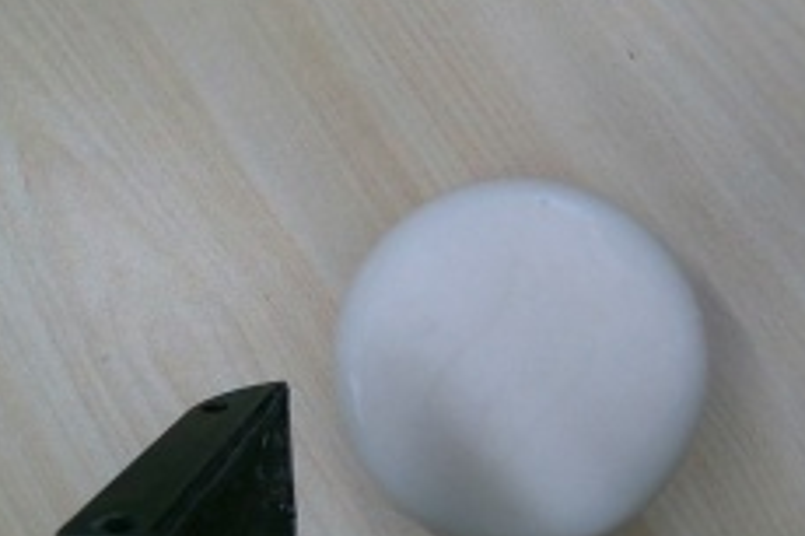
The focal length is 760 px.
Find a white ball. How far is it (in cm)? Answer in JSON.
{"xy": [523, 383], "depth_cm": 12.5}
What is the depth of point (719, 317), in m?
0.158
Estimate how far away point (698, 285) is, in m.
0.158
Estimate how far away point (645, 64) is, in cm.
16.1
